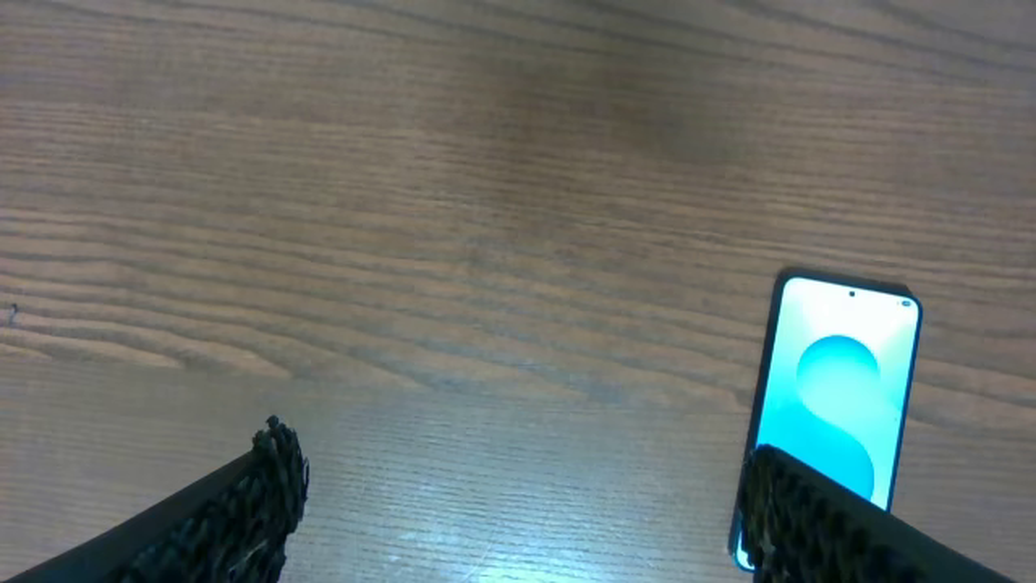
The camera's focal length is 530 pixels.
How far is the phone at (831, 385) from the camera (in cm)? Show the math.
Real span ≈ 7.7 cm
Edge pixels: (760, 373), (907, 399)
Span in pixels = sqrt((907 - 760)^2 + (399 - 373)^2) = 149 px
Depth = focal length * real span / span in pixels = 530 * 7.7 / 149 = 27.4 cm
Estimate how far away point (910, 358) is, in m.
0.273
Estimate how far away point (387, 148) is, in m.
0.289
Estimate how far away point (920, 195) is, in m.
0.284
